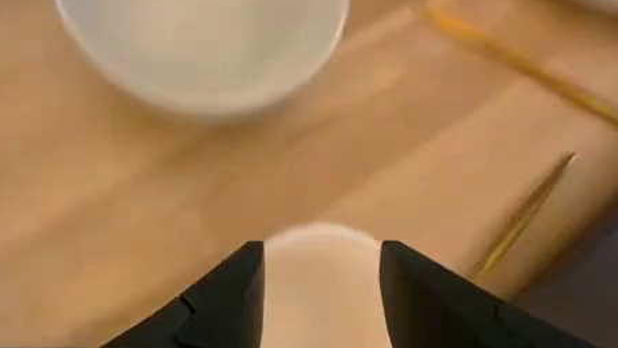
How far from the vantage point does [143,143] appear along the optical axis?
26.1 cm

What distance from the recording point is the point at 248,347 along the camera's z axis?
0.272 feet

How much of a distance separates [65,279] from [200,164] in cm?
9.9

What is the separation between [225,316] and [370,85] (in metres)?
0.271

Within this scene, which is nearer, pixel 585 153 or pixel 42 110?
pixel 42 110

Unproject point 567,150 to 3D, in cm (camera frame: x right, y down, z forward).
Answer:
(19.3, -1.7, 35.5)

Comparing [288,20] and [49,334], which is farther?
[288,20]

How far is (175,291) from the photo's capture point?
24.5 centimetres

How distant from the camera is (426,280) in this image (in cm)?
8.2

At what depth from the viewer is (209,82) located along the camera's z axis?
0.226 m

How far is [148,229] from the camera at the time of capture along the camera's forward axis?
0.818ft

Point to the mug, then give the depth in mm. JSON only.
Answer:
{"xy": [322, 325], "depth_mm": 256}

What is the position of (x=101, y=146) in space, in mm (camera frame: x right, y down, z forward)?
(-122, -16, 253)

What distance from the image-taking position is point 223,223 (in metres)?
0.263

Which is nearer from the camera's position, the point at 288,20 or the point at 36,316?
the point at 36,316

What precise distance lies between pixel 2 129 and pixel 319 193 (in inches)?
7.48

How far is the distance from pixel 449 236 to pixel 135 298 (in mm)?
202

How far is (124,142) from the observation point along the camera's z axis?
257mm
